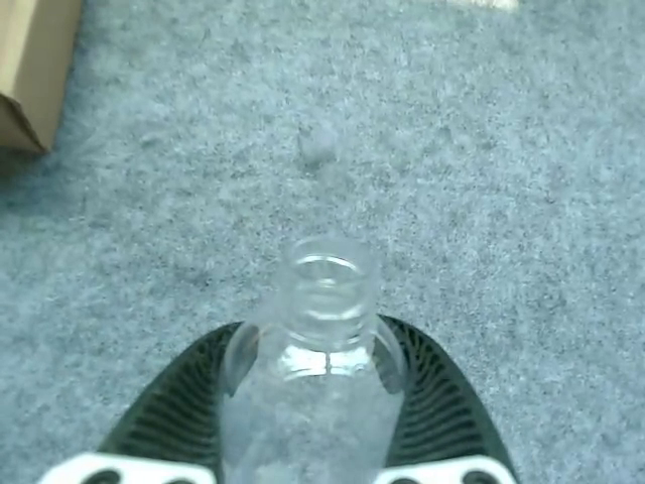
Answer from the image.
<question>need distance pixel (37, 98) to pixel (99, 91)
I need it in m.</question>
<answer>0.030 meters</answer>
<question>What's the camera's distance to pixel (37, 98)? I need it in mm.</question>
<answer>143 millimeters</answer>
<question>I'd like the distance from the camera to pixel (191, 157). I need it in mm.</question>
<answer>175 millimeters</answer>
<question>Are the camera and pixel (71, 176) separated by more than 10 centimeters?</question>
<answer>yes</answer>
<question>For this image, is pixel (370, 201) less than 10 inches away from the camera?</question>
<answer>yes</answer>
